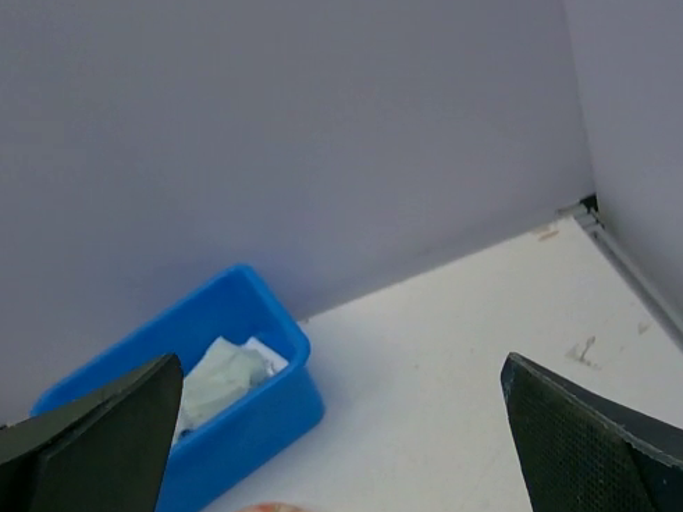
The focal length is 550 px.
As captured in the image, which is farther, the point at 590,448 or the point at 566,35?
the point at 566,35

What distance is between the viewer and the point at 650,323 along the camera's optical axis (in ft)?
2.042

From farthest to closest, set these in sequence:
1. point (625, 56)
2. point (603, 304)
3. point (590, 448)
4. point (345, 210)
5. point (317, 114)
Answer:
point (345, 210), point (317, 114), point (603, 304), point (625, 56), point (590, 448)

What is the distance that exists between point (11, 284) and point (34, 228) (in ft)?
0.402

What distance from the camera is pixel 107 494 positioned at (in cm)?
10.0

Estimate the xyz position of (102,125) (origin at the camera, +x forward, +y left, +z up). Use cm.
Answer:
(75.7, 32.8, 17.8)

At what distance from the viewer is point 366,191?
833mm

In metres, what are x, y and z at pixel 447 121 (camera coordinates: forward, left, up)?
(0.783, -0.149, 0.189)

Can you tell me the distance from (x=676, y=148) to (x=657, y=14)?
13.2cm

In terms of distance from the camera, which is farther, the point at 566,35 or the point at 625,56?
the point at 566,35

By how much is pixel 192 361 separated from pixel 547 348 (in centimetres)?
54.5

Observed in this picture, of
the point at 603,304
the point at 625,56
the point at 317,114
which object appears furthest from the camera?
the point at 317,114

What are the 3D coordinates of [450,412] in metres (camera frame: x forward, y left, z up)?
(0.643, -0.129, -0.187)

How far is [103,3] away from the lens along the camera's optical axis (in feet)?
2.218

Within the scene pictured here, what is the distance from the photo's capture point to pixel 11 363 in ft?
3.195

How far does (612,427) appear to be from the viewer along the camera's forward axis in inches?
3.50

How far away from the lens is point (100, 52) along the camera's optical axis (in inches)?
27.82

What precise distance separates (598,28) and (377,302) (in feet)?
1.535

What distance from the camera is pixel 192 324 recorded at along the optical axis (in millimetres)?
868

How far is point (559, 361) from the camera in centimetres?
64.0

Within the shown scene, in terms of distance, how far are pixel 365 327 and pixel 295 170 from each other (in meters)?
0.256

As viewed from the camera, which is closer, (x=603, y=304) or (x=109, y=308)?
(x=603, y=304)

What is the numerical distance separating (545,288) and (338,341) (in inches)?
12.10
